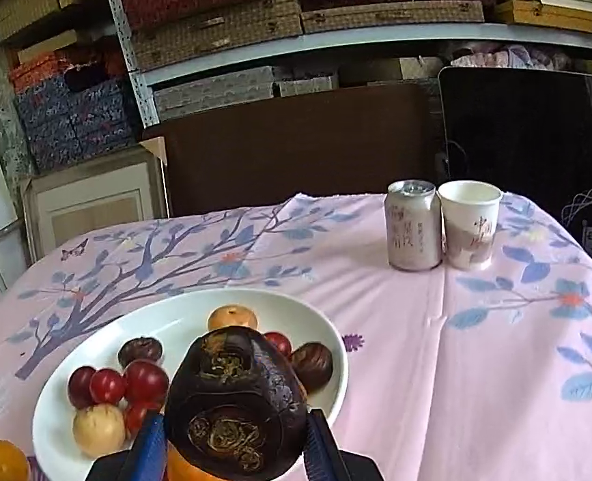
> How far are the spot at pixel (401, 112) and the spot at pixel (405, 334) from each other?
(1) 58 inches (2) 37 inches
(2) 37 inches
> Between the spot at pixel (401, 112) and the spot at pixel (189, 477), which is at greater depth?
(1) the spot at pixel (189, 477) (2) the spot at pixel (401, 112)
(2) the spot at pixel (401, 112)
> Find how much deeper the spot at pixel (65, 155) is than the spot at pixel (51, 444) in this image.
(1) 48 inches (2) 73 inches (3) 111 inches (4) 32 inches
(1) 48 inches
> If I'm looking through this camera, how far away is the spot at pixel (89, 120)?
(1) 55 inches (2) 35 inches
(1) 55 inches
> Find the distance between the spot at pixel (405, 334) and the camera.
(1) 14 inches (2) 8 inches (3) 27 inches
(1) 14 inches
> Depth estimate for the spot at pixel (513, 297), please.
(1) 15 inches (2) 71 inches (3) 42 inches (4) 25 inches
(1) 15 inches
